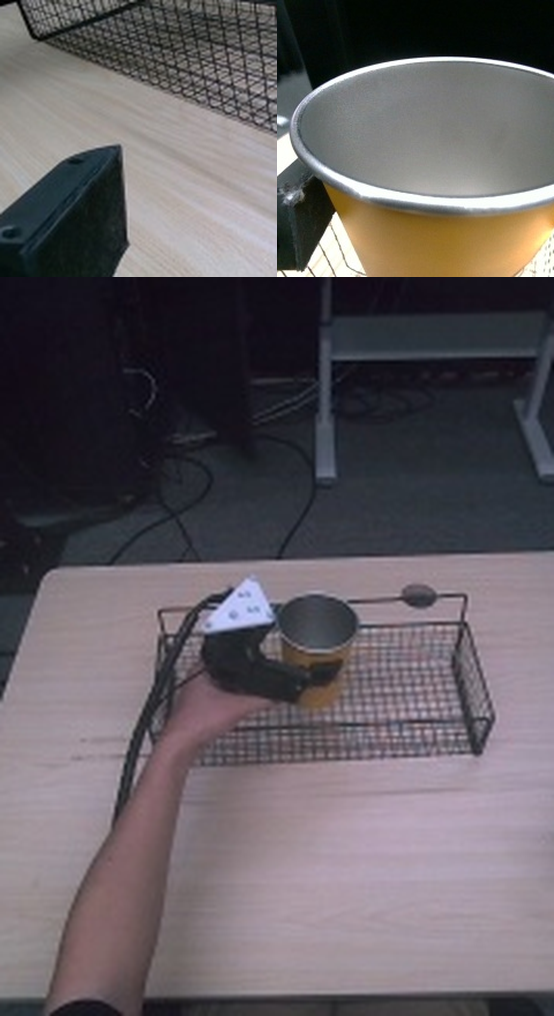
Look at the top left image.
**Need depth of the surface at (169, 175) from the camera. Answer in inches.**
9.3 inches from the camera.

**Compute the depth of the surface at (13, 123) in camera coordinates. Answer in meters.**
0.340 meters or so.

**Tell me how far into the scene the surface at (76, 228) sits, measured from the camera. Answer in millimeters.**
77 millimeters or so.

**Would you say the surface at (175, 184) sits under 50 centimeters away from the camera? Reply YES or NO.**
YES

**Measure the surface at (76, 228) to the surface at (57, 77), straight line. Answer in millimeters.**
About 331 millimeters.

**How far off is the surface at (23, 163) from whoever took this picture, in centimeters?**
The surface at (23, 163) sits about 28.8 centimeters away.

